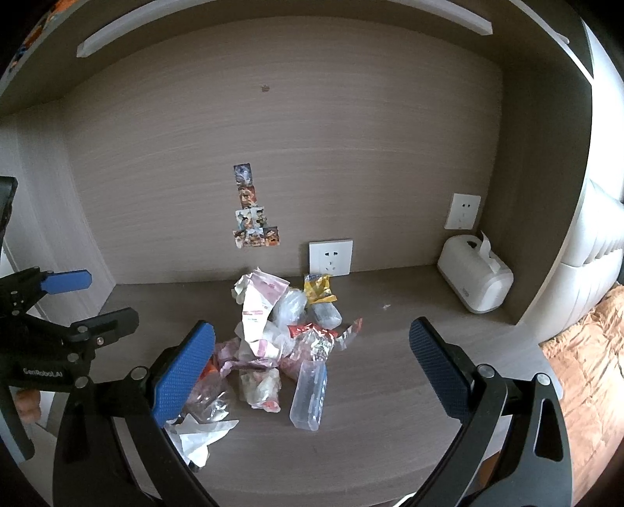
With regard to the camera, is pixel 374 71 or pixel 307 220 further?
pixel 307 220

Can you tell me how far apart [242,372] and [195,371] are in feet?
0.79

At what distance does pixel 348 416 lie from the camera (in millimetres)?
266

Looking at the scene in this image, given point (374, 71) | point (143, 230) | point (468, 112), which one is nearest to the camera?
point (374, 71)

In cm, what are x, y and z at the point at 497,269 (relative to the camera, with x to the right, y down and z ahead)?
(34.6, 2.4, 34.7)

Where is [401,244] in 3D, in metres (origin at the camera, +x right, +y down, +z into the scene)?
(0.192, -0.025, 0.483)

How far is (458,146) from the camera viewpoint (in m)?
0.36

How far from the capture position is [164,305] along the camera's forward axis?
1.413 ft

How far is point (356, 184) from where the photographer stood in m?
0.40

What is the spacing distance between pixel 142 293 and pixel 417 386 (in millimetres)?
586

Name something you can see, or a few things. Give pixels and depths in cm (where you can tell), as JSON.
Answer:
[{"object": "white tissue box", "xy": [475, 279], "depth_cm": 37.7}, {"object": "wall socket", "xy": [330, 257], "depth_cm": 47.3}, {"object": "yellow wrapper", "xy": [318, 288], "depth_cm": 45.2}, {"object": "desk", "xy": [390, 429], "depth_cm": 24.4}, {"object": "clear plastic bottle", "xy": [309, 392]}]

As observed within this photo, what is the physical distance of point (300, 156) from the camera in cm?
36.3

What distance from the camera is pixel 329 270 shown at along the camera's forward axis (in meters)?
0.49

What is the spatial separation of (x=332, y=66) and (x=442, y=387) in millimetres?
396

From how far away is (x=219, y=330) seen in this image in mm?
389

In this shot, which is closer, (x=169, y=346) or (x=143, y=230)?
(x=169, y=346)

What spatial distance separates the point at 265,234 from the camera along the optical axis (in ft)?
1.45

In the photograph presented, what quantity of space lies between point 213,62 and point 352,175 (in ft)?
0.99
